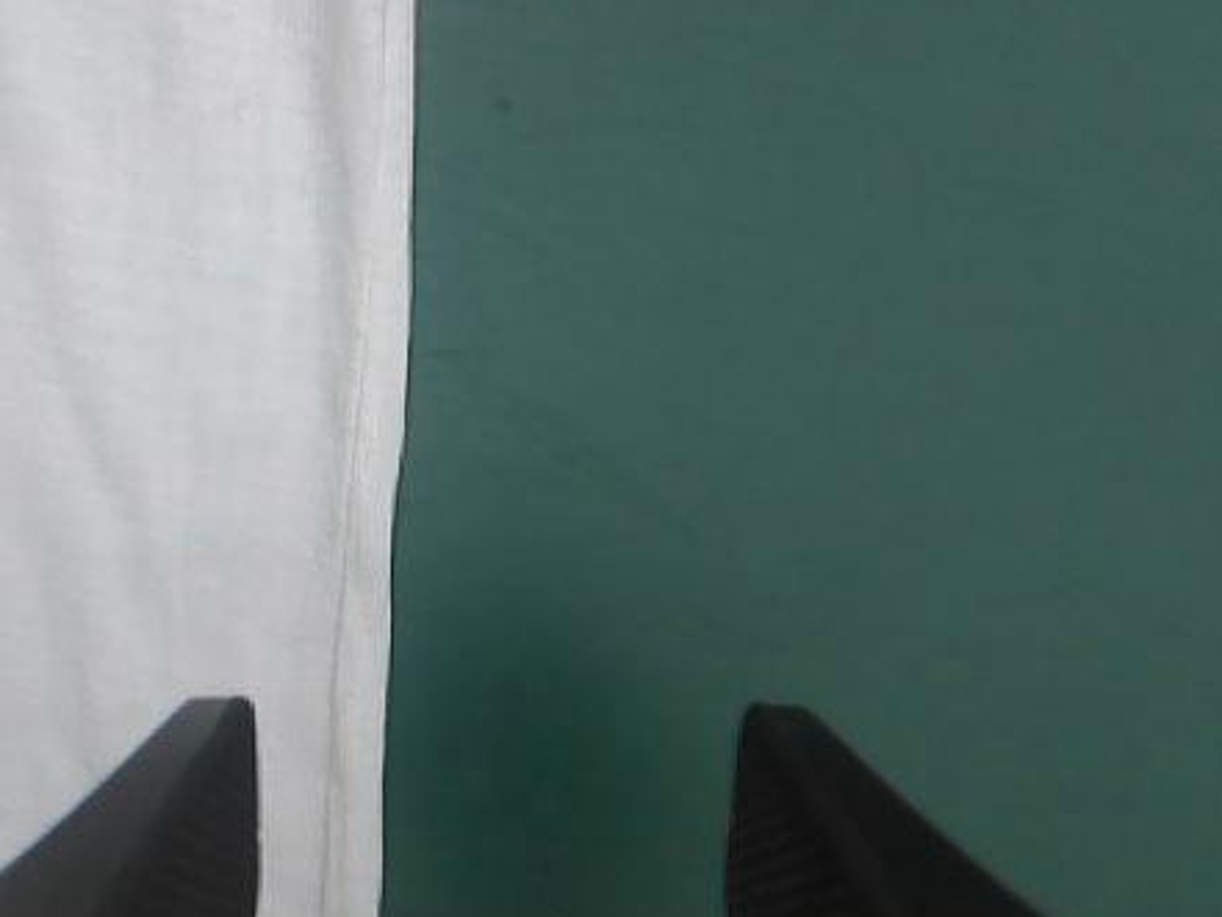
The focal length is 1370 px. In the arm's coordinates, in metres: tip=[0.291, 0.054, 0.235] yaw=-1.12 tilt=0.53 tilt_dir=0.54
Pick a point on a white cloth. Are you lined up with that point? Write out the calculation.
White cloth: at (4, 145)
Going straight down, the gripper lands at: (520, 725)
Error right in the image ≈ -0.110 m
Error up in the image ≈ 0.117 m
Image right, in the arm's axes = (cos(yaw), sin(yaw)) = (cos(-1.12), sin(-1.12)) = (0.436, -0.900)
Image up, in the arm's axes = (-sin(yaw), cos(yaw)) = (0.900, 0.436)
Move = error right × image right + error up × image up = -0.110 × (0.436, -0.900) + 0.117 × (0.900, 0.436) = (0.057, 0.150) m
New position = tip + move = (0.291, 0.054) + (0.057, 0.150) = (0.348, 0.204) m
Length of the move = √(0.057² + 0.150²) = 0.160 m
Lined up (within 0.02 m)? 0.160 ≥ 0.02, so no
